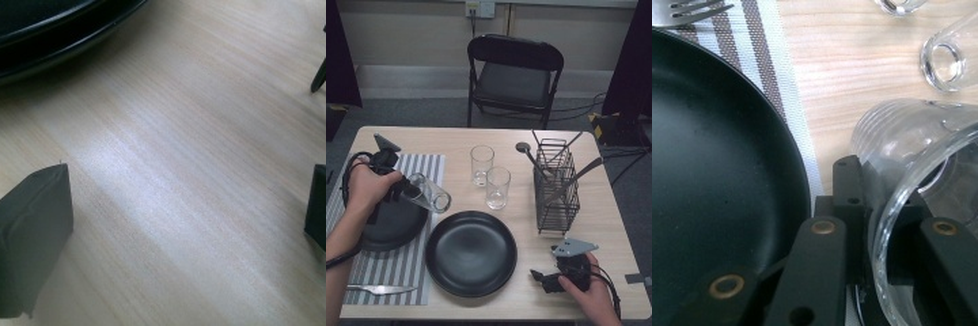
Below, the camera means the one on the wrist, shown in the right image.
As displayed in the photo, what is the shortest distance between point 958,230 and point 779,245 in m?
0.143

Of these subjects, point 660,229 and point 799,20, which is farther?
point 799,20

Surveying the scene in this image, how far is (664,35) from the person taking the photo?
0.166 m

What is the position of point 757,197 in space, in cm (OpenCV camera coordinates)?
(-3.7, 2.3, 19.6)

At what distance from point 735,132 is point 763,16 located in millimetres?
91

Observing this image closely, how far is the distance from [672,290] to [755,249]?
5.1 cm

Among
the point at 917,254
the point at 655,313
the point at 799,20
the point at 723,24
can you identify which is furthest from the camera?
the point at 799,20

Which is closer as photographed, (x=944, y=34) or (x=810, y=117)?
(x=810, y=117)

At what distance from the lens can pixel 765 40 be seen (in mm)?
215

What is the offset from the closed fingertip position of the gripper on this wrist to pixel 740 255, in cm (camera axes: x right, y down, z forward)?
(-6.5, 5.2, 8.0)

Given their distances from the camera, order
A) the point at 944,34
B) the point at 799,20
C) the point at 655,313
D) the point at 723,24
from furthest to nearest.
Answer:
the point at 944,34 > the point at 799,20 > the point at 723,24 > the point at 655,313

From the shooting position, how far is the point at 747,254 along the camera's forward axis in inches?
7.61

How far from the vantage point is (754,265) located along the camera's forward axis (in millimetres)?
193

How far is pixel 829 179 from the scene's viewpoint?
0.757ft

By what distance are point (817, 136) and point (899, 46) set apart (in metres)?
0.121

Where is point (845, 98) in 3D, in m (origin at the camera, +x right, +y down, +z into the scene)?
(0.025, -0.053, 0.240)

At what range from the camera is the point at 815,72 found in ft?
0.755

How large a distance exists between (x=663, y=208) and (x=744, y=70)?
0.104 metres

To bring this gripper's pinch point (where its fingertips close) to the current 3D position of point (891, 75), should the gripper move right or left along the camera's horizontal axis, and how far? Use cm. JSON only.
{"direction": "right", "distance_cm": 5.1}

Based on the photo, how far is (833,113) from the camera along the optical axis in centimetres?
23.5

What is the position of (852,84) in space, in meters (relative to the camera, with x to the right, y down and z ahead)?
(0.031, -0.065, 0.243)

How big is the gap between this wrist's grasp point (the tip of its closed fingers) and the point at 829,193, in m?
0.119

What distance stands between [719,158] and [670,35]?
0.073 metres

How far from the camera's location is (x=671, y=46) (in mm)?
170

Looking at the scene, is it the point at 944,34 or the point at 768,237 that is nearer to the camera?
the point at 768,237

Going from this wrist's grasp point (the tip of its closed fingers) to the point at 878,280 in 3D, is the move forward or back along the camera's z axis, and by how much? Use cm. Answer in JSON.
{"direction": "back", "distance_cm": 3.4}

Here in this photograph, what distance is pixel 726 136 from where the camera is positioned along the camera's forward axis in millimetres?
191
